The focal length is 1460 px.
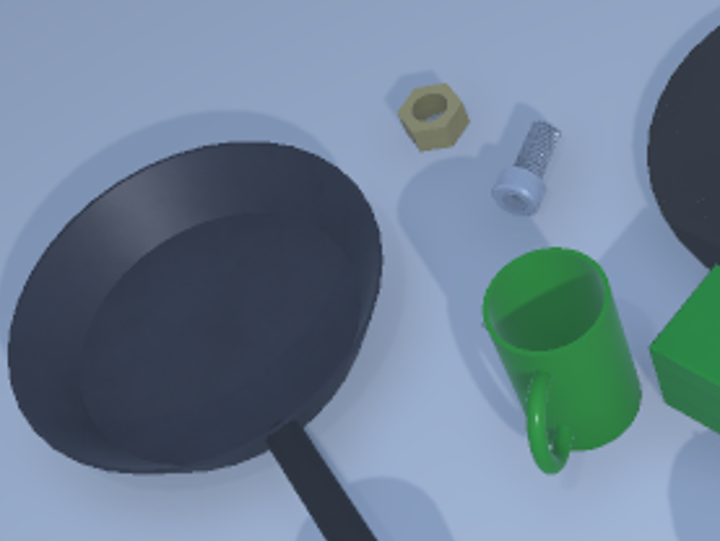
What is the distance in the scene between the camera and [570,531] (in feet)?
2.530

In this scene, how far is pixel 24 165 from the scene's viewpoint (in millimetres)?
1075

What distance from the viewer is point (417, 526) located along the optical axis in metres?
0.803

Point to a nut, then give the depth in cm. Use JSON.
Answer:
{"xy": [440, 126], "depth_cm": 94.3}

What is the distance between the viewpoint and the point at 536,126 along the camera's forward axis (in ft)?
2.997

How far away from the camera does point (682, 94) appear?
0.904 metres

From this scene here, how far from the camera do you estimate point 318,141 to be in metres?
0.998
